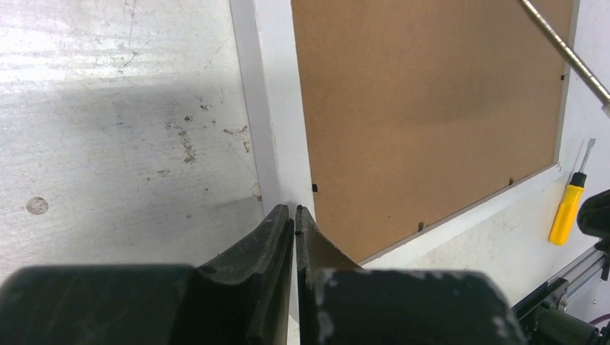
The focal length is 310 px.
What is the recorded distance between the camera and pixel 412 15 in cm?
19.1

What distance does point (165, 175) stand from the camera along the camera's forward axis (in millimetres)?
144

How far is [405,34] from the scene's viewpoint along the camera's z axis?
19.0 cm

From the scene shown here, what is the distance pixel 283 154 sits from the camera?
0.150 metres

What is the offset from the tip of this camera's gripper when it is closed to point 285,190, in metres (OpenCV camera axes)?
(-0.004, -0.010, 0.004)

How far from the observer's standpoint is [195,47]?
0.461ft

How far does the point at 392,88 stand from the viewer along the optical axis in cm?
19.2

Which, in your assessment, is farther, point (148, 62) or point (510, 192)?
point (510, 192)

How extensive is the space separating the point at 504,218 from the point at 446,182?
0.156 m

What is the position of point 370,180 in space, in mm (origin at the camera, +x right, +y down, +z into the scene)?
(42, 2, 195)

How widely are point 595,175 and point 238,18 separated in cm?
58.2

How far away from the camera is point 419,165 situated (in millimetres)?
217

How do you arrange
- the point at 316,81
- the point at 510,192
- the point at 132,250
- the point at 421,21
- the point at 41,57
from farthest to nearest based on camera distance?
the point at 510,192
the point at 421,21
the point at 316,81
the point at 132,250
the point at 41,57

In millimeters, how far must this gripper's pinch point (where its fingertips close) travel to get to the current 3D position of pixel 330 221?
41

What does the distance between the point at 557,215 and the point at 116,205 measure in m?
0.509

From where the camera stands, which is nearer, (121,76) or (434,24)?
(121,76)

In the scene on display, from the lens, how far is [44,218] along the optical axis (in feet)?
0.403

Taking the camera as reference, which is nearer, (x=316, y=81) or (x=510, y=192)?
(x=316, y=81)

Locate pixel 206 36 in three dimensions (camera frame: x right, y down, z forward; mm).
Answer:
(-45, -64, 142)

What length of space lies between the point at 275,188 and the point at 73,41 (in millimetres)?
102

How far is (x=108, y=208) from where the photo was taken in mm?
134

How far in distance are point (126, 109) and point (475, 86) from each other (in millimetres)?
237

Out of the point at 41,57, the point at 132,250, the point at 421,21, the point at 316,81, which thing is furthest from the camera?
the point at 421,21

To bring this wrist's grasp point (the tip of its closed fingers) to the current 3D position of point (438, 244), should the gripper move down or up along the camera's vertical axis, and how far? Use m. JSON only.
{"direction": "down", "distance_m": 0.036}

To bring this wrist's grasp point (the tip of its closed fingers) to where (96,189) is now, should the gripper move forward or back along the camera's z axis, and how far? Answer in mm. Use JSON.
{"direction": "back", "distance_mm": 19}

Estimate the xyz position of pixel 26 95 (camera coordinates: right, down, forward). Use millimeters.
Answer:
(-102, -30, 113)
